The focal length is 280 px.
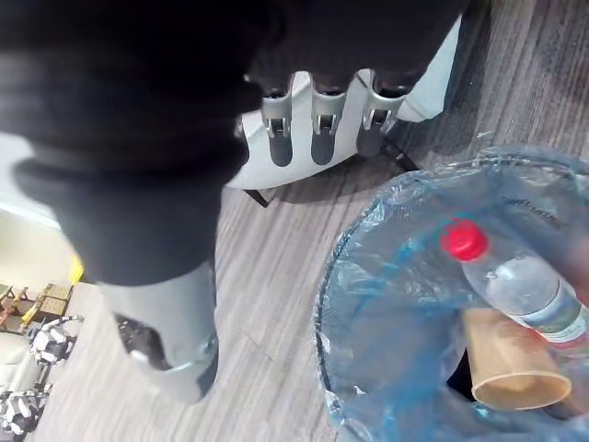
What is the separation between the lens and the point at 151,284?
65 mm

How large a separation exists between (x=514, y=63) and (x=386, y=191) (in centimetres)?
49.0

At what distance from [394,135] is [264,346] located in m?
0.600

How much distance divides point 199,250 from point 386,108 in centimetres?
12.6

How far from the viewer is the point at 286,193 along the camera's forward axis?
96.2cm

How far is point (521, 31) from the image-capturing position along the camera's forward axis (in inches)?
19.83

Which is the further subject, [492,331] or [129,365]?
[129,365]

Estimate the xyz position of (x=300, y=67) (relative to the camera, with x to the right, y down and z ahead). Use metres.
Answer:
(0.003, -0.040, 0.068)

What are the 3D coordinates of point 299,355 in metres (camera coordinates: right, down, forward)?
(0.029, 0.272, 0.604)

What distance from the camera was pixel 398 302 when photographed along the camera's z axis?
0.887 feet

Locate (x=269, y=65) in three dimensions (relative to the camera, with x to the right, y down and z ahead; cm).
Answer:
(-0.4, -3.6, 6.2)

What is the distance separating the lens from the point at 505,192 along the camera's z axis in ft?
0.670

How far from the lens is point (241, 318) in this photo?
0.843 m

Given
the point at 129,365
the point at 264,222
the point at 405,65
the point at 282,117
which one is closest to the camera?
the point at 405,65

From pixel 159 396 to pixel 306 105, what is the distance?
1.137 m

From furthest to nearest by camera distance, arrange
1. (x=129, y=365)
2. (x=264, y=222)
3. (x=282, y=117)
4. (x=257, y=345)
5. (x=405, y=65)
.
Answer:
(x=129, y=365)
(x=264, y=222)
(x=257, y=345)
(x=282, y=117)
(x=405, y=65)

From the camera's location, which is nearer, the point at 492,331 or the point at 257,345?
the point at 492,331

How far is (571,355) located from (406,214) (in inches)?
6.95

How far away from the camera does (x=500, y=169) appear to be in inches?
7.58

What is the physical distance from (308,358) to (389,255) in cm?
40.6

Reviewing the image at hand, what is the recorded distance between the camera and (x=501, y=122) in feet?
1.538

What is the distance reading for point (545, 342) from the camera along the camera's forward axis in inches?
8.83
